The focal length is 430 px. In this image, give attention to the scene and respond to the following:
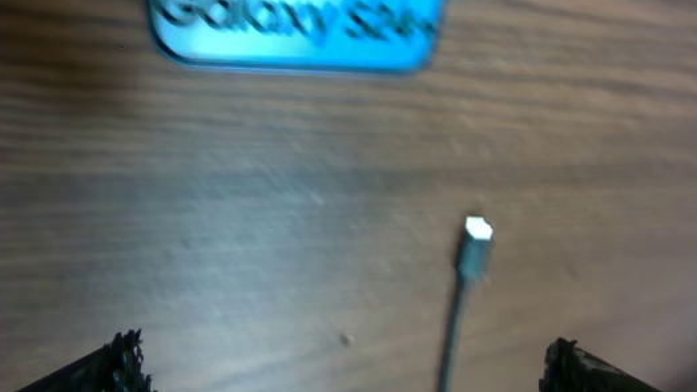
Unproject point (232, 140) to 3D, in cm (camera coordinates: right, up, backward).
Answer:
(-3.5, 1.7, -13.1)

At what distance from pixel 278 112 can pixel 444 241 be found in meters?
0.090

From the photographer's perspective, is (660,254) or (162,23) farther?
(660,254)

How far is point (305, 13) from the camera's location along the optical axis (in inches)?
4.38

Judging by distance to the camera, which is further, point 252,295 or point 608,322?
point 608,322

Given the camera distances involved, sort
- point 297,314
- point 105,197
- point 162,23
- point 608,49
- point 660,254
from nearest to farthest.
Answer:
point 162,23, point 105,197, point 608,49, point 297,314, point 660,254

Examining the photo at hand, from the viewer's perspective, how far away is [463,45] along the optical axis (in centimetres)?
13.6

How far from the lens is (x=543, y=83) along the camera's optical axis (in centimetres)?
15.2

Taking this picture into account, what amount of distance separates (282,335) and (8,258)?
0.334 feet

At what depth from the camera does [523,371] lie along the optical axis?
0.262m

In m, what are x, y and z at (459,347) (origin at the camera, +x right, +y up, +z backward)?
(0.059, -0.081, -0.227)

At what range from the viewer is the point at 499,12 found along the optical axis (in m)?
0.133

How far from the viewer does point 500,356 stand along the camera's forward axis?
0.804 feet

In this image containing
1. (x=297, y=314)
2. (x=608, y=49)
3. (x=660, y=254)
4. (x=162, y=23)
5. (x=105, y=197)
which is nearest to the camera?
(x=162, y=23)

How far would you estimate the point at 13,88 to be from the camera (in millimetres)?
108

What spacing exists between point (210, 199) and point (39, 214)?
0.049 m

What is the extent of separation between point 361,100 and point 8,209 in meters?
0.108

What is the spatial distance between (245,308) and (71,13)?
4.45 inches

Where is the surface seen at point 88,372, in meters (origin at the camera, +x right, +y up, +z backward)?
(-0.048, -0.033, -0.078)

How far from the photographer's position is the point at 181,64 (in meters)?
0.115

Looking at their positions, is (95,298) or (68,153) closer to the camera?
(68,153)

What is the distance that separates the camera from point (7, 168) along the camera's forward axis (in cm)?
11.7

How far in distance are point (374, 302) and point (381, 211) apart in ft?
0.160
